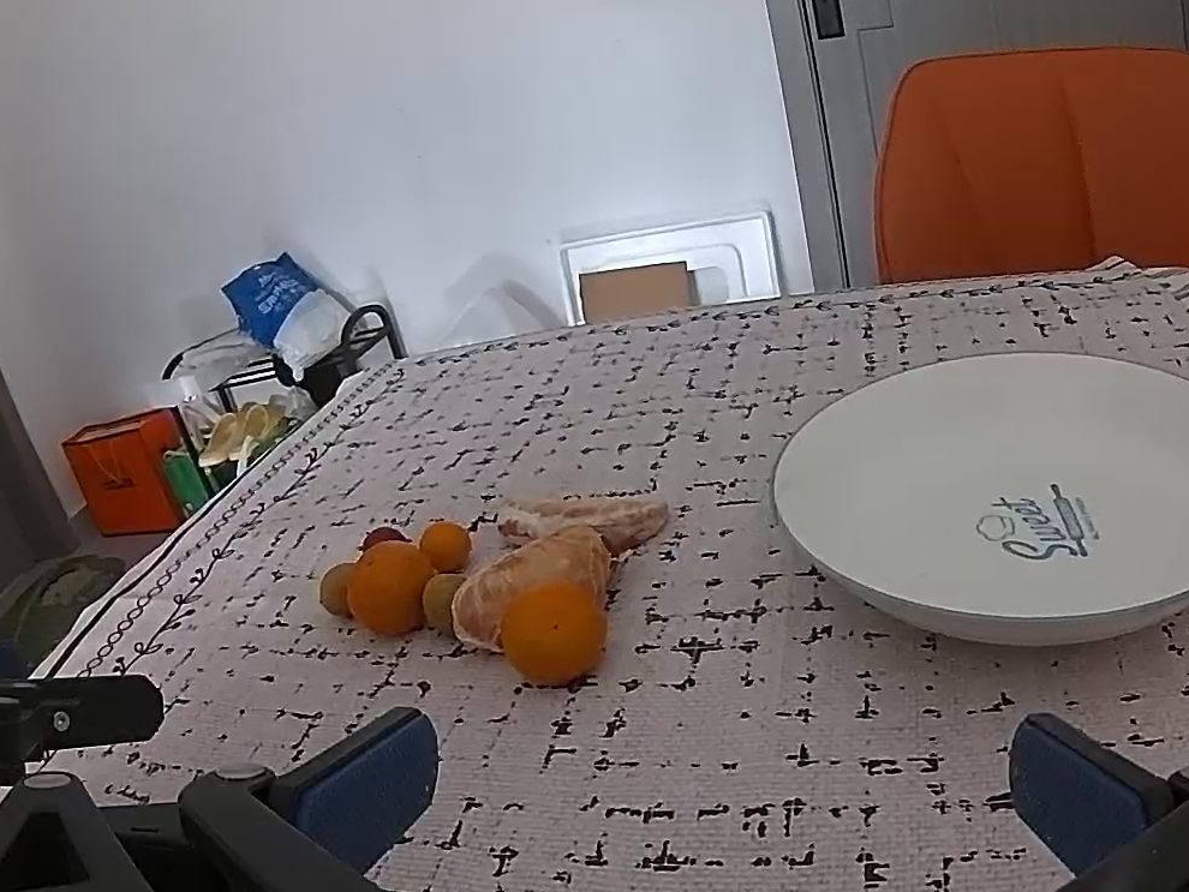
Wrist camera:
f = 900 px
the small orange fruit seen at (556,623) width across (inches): 1.5
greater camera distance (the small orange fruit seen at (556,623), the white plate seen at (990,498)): white plate
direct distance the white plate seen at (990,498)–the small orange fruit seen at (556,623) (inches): 7.4
